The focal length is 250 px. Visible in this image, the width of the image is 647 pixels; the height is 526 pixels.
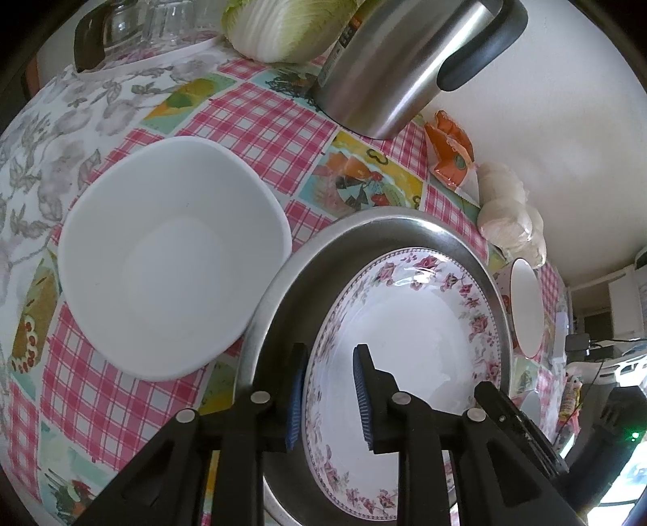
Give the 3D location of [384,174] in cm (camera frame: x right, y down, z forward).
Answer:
(5.9, -11.5, 23.5)

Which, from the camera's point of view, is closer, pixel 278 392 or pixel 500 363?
pixel 278 392

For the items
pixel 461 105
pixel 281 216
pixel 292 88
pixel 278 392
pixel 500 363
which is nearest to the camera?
pixel 278 392

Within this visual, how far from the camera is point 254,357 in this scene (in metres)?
0.091

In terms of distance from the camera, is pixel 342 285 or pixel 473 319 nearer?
pixel 342 285

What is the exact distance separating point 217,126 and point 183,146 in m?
0.101

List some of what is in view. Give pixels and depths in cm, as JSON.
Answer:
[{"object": "pan", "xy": [291, 283], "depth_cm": 10.5}, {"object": "white squarish bowl", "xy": [170, 259], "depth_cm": 13.6}]

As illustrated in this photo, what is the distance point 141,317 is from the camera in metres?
0.121

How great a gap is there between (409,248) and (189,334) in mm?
145

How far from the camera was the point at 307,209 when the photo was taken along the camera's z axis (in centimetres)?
18.8

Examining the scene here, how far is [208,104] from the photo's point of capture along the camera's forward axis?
17.1 cm

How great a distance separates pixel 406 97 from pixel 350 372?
0.255m

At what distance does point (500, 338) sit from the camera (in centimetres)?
17.9

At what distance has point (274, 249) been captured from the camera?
0.110 meters

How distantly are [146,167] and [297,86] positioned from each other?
0.226 meters

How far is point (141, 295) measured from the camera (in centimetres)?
12.4

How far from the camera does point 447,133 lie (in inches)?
10.66

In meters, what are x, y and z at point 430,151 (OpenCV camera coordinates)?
(0.133, -0.172, 0.268)
